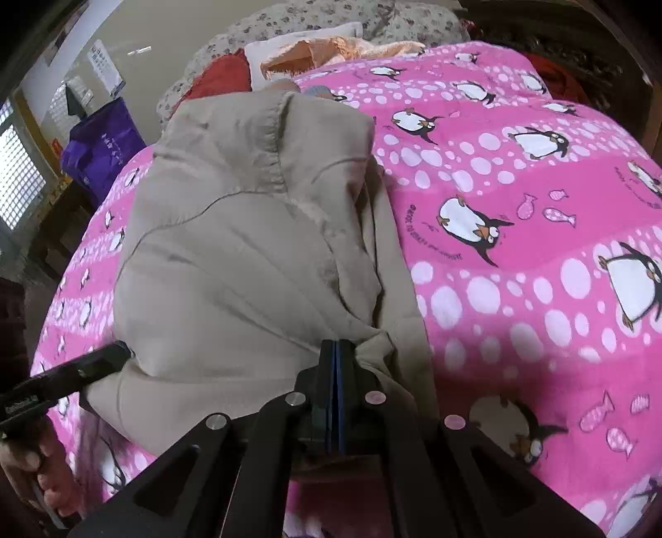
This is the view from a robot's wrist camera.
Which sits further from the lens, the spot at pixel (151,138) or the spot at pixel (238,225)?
spot at pixel (151,138)
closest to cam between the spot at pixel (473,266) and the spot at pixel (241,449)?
spot at pixel (241,449)
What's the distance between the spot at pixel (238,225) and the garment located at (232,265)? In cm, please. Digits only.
2.3
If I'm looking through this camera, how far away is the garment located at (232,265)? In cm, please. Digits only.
11.9
